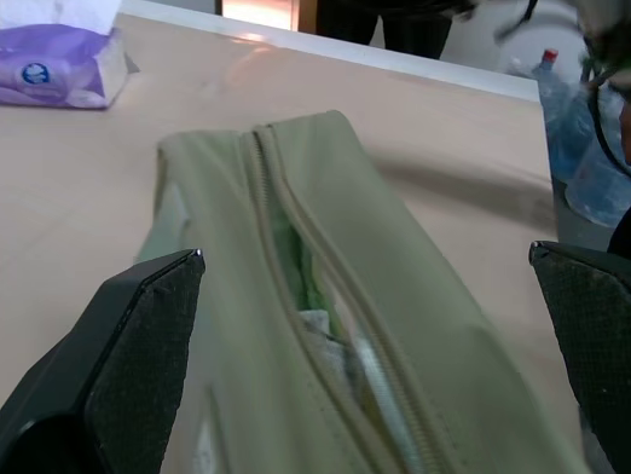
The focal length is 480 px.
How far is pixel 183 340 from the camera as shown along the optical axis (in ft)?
0.297

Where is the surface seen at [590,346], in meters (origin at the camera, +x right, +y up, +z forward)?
(0.047, -0.019, 0.079)

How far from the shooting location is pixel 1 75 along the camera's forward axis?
463 mm

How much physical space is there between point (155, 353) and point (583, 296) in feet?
0.242

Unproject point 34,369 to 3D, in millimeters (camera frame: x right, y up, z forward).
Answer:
(-38, -18, 64)

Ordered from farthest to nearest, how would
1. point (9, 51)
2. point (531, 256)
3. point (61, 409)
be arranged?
1. point (9, 51)
2. point (531, 256)
3. point (61, 409)

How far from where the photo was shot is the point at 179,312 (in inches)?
3.57

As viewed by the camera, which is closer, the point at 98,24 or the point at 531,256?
the point at 531,256

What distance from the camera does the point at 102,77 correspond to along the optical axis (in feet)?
1.585

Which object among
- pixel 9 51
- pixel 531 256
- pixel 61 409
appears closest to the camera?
pixel 61 409

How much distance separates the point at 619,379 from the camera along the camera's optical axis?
7.2 cm

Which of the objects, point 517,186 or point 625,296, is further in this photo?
point 517,186

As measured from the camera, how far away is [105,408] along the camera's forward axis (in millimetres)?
61

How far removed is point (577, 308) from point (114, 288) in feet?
0.262

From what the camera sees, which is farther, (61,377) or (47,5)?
(47,5)

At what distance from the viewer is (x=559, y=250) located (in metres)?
0.095

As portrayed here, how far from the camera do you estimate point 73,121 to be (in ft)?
1.602

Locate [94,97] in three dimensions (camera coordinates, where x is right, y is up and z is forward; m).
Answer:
(-0.227, 0.144, 0.493)

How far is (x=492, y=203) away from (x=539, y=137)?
0.555ft

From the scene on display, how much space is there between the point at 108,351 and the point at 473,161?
483 millimetres

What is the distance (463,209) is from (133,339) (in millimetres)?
399

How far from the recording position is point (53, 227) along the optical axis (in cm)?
36.3
